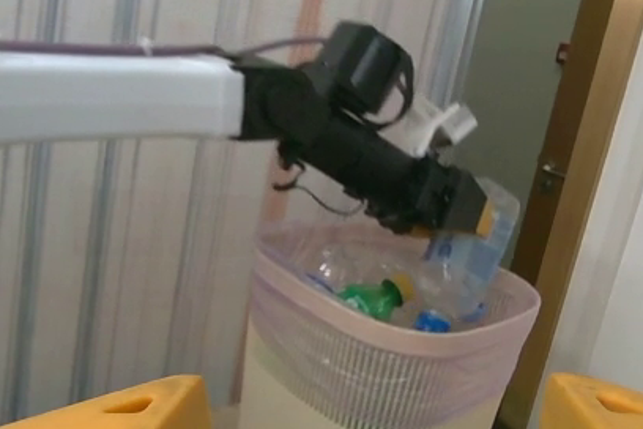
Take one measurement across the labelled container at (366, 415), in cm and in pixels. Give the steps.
True size ≈ 23.6 cm
Edges: (243, 386), (494, 409)
Apparent size = √((494 − 243)² + (409 − 386)²) = 252 px
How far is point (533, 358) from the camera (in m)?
0.900
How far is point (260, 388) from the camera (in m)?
0.570
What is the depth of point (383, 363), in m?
0.479
